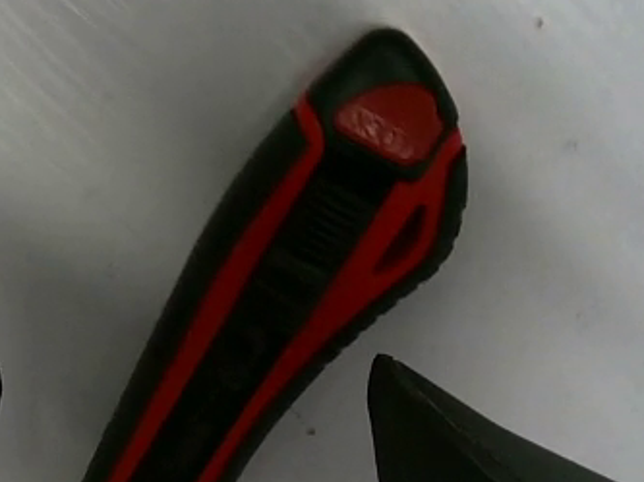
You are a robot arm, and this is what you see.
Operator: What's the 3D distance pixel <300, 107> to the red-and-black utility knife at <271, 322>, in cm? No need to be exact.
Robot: 4 cm
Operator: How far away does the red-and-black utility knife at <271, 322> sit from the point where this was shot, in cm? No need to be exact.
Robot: 14 cm
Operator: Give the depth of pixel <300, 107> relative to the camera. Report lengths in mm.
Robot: 133 mm
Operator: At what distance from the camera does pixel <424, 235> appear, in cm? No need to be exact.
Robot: 14 cm
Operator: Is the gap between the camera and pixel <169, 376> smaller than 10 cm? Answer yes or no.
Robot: no
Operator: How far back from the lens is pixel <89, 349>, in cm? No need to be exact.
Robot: 17 cm
